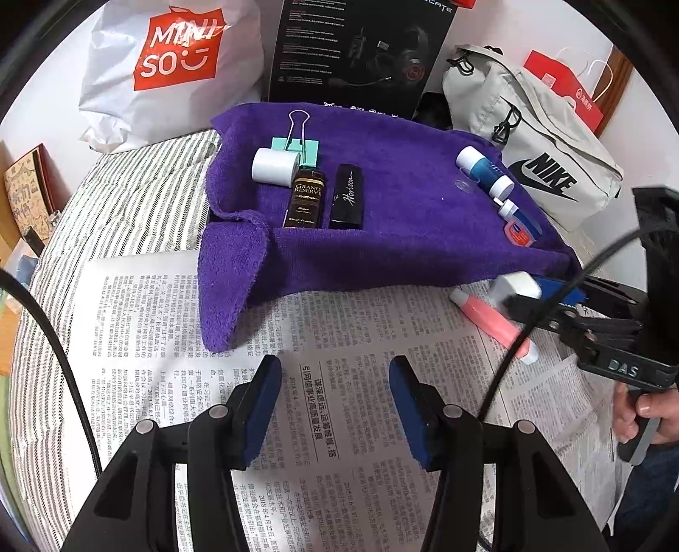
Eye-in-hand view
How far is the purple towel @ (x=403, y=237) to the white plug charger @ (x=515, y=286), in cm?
Roughly 9.7 centimetres in a straight line.
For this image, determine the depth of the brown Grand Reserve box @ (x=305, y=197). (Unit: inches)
Close to 6.8 inches.
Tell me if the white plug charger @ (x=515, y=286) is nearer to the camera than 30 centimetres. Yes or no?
yes
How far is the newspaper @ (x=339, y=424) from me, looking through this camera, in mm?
That's 117 millimetres.
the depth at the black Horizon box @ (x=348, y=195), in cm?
18.1 centimetres or so.
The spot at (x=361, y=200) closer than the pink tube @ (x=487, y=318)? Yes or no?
no
